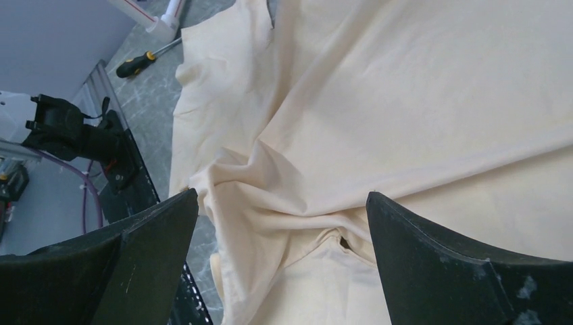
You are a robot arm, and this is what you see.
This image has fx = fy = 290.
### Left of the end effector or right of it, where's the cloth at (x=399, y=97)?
My answer: right.

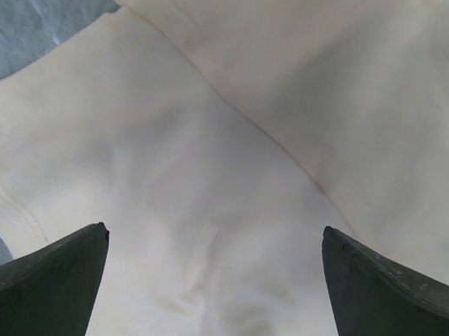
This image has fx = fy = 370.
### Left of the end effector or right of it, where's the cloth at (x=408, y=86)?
My answer: right.

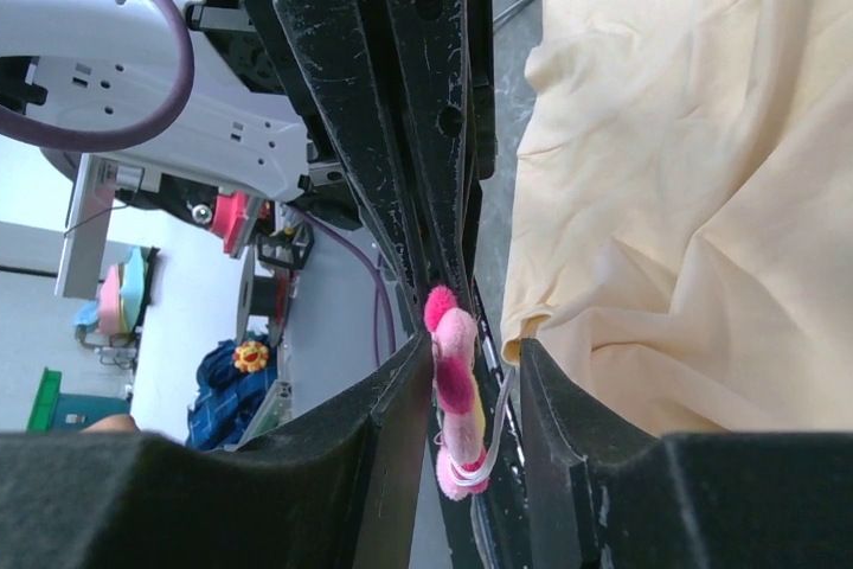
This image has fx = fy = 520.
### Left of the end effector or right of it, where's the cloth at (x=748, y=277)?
My answer: right.

